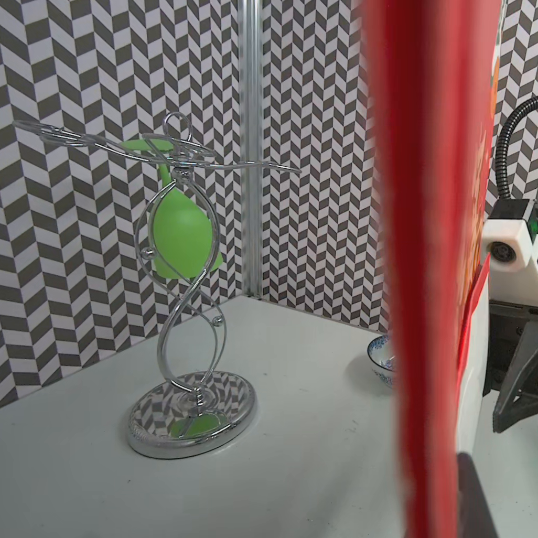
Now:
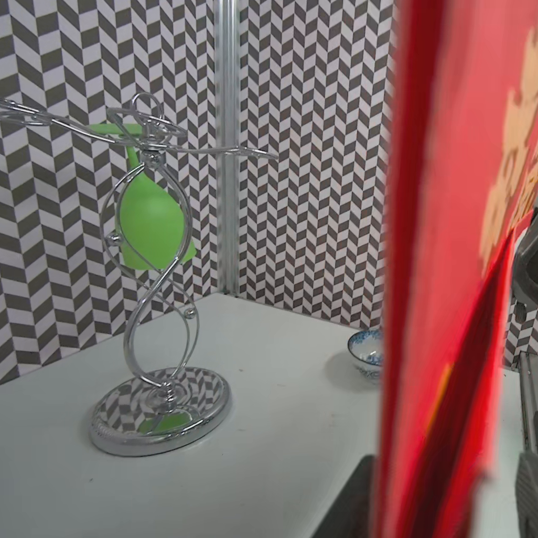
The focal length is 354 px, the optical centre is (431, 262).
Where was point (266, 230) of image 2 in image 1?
[288, 235]
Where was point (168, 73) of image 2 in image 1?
[195, 85]
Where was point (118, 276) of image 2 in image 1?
[150, 281]
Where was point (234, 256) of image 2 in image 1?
[258, 260]
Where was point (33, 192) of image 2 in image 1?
[73, 204]
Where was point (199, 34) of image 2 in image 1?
[224, 45]
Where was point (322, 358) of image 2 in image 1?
[342, 362]
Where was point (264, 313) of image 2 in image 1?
[287, 317]
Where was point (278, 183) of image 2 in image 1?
[300, 188]
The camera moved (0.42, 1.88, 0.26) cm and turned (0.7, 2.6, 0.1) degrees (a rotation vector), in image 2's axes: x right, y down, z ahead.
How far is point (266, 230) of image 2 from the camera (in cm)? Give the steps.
Match in image 1: (288, 235)
Lens distortion: small
With the camera's turn undone = (288, 235) rotated by (-0.7, -2.6, -0.1) degrees = (269, 239)
Shift in y = 239 - 230 = 9 px, too small to triangulate
Depth ≈ 83.0 cm
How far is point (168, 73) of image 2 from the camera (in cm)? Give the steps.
Match in image 1: (195, 85)
Lens distortion: small, but non-square pixels can throw off triangulation
Depth ≈ 62.9 cm
